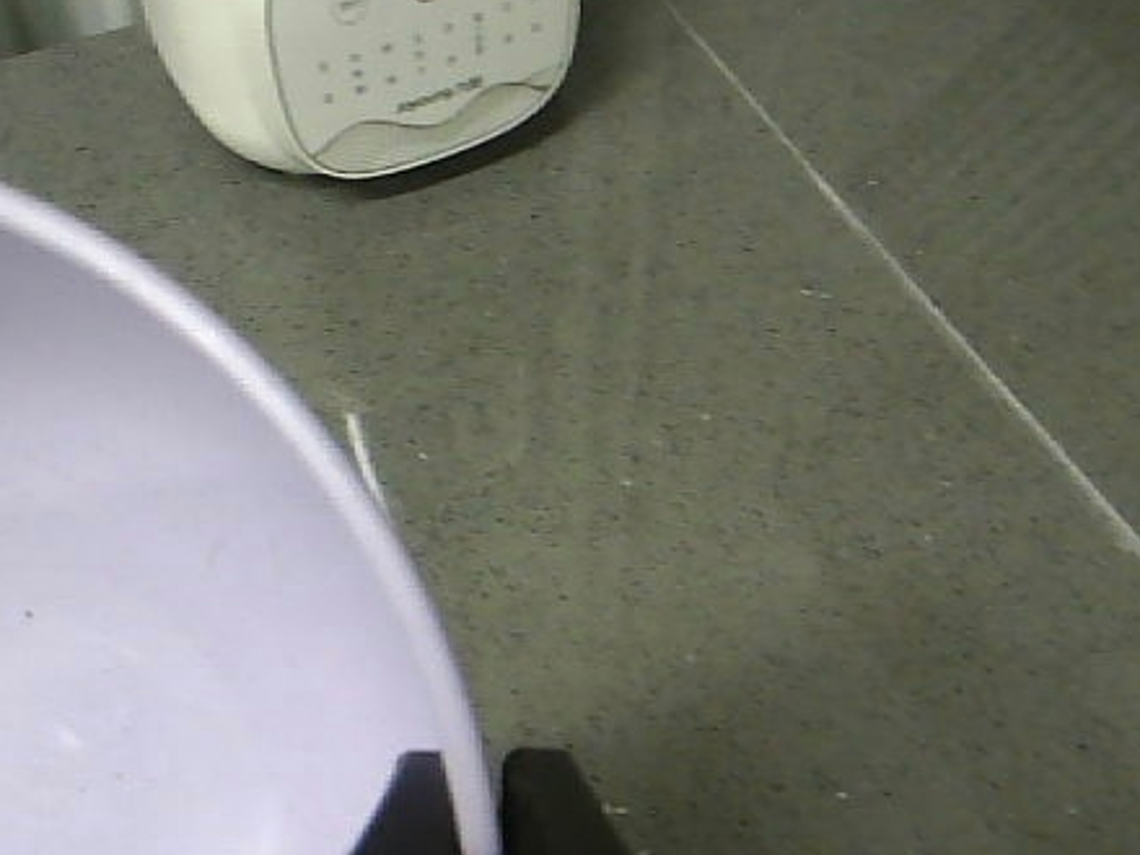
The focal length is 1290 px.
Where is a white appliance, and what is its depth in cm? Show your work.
Pixel: (325, 58)
Endpoints: (164, 60), (568, 60)
Apparent span = 568 - 164 = 404 px
Physical span ≈ 20.7 cm
Distance from the camera = focal length * physical span / apparent span = 1290 * 20.7 / 404 = 66.1 cm
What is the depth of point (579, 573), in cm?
54.6
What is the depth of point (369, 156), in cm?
65.8
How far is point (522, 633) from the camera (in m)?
0.531
